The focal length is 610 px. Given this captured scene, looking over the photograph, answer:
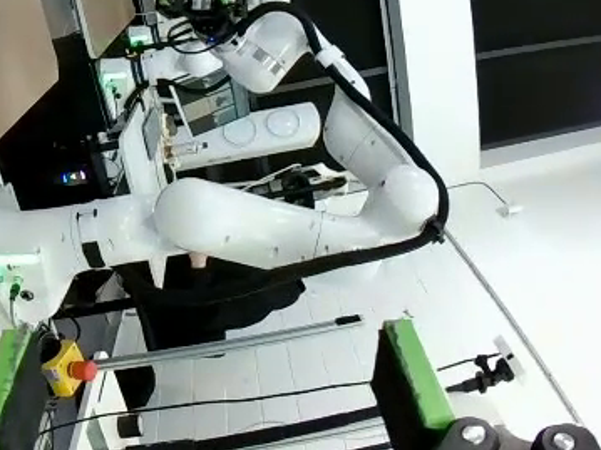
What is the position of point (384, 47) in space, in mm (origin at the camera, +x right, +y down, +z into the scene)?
(731, -1473, 4928)

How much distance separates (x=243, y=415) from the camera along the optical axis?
329.7cm

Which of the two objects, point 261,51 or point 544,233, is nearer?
point 261,51

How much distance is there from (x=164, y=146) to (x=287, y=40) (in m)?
1.80

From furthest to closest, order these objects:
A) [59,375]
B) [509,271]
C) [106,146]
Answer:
[509,271], [106,146], [59,375]

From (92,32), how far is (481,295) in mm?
2905

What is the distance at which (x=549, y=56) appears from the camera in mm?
5072

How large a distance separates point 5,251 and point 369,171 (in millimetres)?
594

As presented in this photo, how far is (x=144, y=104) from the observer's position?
231.1 centimetres

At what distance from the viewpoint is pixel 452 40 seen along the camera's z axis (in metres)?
4.67

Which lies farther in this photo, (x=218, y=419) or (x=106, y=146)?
(x=218, y=419)

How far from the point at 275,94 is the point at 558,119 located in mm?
2706

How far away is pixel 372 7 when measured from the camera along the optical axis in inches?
187.40

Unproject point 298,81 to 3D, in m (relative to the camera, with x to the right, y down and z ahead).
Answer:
(0.000, -1.186, 4.920)

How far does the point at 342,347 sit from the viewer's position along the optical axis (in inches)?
144.11

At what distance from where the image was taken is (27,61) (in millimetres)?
815

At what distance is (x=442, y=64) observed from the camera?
15.540 ft

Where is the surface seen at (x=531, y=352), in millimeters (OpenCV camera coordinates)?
(1241, 687, 3043)

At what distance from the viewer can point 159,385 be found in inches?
138.97

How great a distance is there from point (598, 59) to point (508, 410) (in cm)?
380.5

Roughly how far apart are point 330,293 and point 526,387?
1.51m

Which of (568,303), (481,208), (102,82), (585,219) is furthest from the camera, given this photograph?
(481,208)
